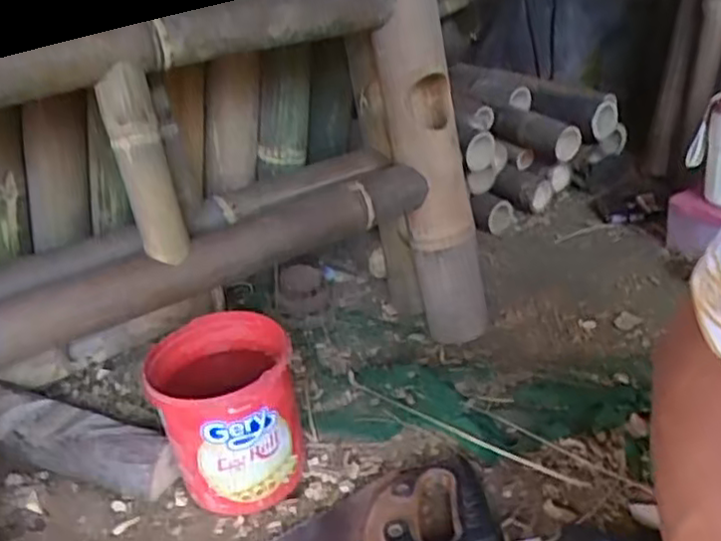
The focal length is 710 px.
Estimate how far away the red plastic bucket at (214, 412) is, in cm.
73.1
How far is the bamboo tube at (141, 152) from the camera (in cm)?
67.5
